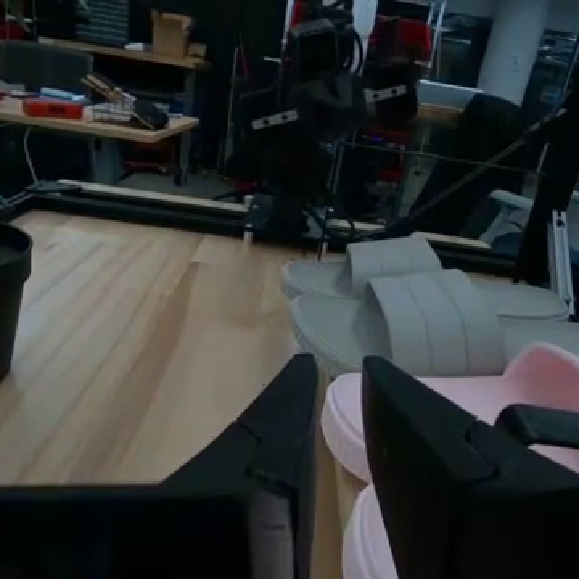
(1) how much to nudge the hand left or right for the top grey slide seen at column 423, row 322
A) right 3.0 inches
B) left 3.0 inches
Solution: A) right 3.0 inches
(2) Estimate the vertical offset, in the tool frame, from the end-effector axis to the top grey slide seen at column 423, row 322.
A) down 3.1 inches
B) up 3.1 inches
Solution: A) down 3.1 inches
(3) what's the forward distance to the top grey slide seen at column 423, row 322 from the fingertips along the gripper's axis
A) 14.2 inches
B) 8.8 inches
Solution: B) 8.8 inches
